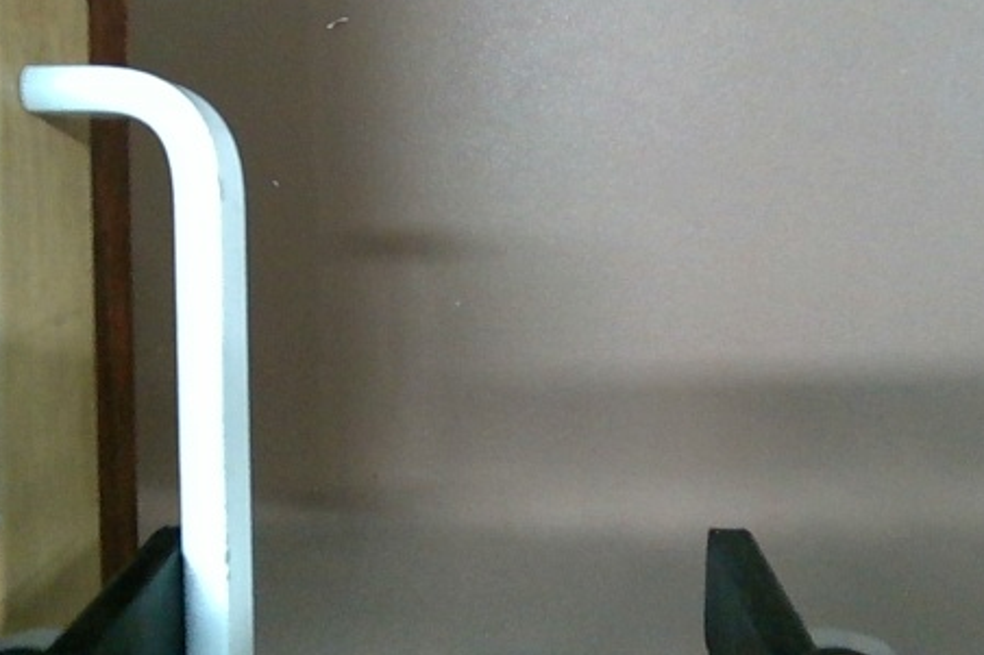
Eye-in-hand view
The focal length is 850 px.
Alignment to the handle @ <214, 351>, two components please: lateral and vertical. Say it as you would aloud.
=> left four centimetres, then up five centimetres
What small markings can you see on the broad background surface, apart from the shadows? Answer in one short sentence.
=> It has a few tiny pale specks scattered on it.
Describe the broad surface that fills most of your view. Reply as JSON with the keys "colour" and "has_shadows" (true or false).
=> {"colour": "greyish brown", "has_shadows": true}
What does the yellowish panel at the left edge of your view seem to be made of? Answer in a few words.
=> Wood, or a wood-look material
